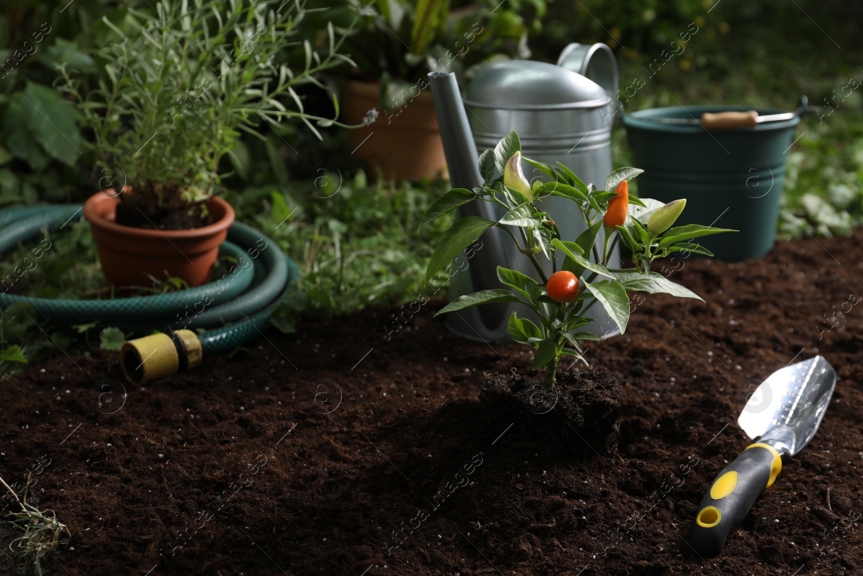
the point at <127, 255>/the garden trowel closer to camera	the garden trowel
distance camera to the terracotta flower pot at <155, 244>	1.25 metres
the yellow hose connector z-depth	1.14 metres
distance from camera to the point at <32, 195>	1.56 metres
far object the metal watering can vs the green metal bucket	the green metal bucket
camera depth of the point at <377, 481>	1.01 metres
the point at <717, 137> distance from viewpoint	1.45 metres
